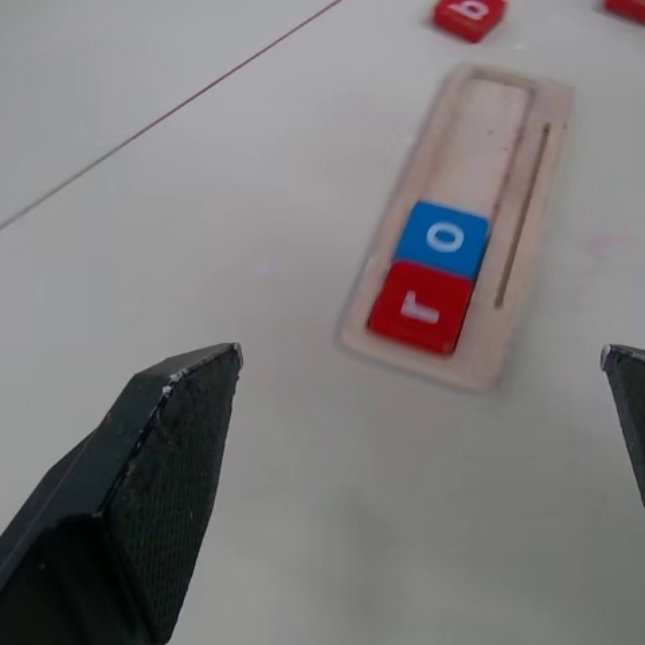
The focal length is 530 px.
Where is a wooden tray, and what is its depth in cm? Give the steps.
Position in the image: (484, 160)
Edges: (394, 197), (538, 245)
Size in the image = √((538 - 394)² + (245 - 197)²) = 152 px
Real size ≈ 5.7 cm
Depth = focal length × real size / size in the image = 530 × 5.7 / 152 = 19.9 cm
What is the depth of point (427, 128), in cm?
22.3
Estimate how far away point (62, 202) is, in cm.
19.5
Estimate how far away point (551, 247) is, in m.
0.190
